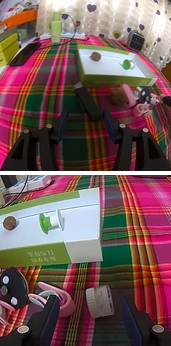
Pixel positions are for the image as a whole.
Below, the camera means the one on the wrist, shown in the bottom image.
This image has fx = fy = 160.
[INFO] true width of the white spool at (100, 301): 0.021 m
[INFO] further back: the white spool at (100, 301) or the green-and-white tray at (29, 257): the green-and-white tray
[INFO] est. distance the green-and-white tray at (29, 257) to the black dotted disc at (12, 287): 0.046 m
